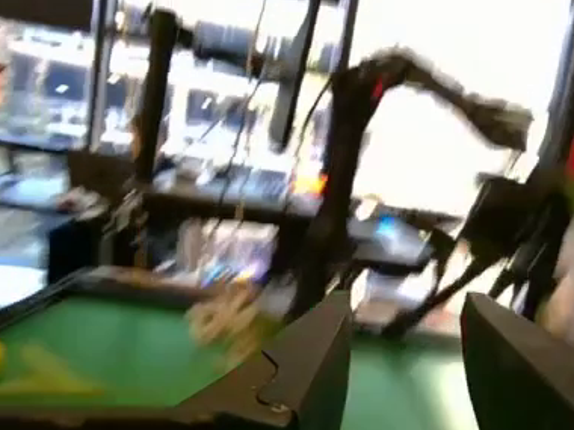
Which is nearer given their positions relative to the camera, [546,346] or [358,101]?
[546,346]

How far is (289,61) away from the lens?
1.21m

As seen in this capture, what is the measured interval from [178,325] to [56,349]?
0.17 metres

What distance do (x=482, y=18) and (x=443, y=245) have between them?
3.15 metres

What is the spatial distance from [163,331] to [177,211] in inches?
19.06

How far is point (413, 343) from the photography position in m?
0.79

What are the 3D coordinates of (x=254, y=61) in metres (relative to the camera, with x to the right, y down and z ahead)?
(-0.079, -0.403, 1.317)

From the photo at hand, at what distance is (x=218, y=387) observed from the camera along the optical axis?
0.07 metres

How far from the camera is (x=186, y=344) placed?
678mm

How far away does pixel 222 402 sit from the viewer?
6.1 cm

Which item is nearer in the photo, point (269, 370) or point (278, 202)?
point (269, 370)

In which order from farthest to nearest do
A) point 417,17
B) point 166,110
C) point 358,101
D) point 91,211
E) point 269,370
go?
point 417,17
point 91,211
point 166,110
point 358,101
point 269,370

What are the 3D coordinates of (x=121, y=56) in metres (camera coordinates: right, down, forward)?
(-1.063, -1.038, 3.425)

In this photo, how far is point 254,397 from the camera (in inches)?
2.42

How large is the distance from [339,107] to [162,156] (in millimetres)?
630

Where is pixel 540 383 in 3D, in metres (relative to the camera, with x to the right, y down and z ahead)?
(0.035, 0.023, 0.062)

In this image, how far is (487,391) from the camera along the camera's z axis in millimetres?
83

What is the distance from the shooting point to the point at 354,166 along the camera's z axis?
0.74 meters

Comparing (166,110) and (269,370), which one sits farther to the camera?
(166,110)

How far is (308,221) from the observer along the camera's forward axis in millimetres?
1107

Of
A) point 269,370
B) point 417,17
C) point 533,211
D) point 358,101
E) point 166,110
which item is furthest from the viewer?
point 417,17

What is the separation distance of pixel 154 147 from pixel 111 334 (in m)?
0.62

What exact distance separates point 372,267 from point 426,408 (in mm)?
635
